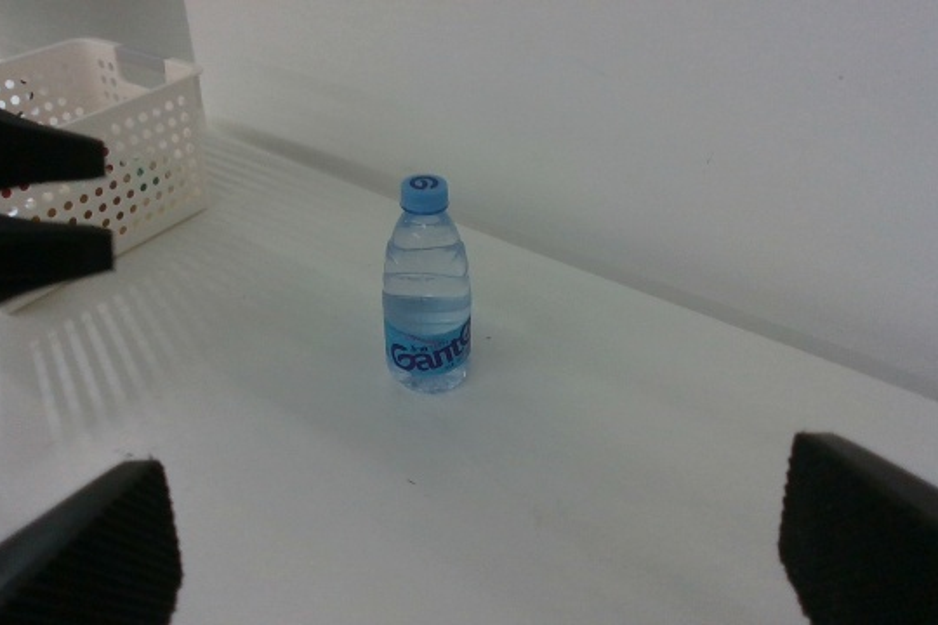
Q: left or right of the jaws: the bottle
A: Left
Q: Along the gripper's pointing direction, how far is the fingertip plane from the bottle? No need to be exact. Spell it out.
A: Forty-two centimetres
